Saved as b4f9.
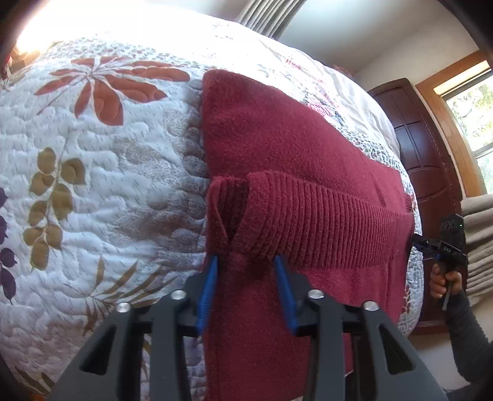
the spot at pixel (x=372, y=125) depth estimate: 81 cm
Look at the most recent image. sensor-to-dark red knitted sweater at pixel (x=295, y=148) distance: 15 cm
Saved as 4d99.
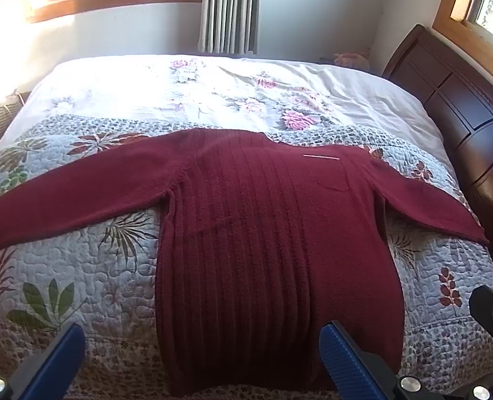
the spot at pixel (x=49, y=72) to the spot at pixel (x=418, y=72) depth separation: 42 cm
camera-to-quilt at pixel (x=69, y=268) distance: 37 cm
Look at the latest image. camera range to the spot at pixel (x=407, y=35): 148 cm
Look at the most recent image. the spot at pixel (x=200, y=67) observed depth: 132 cm
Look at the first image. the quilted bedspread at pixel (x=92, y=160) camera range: 11 cm
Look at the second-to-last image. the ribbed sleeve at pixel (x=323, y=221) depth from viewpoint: 14 cm
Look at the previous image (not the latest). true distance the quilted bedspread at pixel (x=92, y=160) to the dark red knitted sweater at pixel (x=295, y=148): 17 cm
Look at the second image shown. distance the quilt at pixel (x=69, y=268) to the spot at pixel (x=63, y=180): 21 cm
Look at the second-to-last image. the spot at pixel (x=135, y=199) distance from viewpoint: 12 cm
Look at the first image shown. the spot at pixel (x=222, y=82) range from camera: 15 cm
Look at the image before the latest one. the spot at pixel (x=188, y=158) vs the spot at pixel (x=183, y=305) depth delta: 8 cm
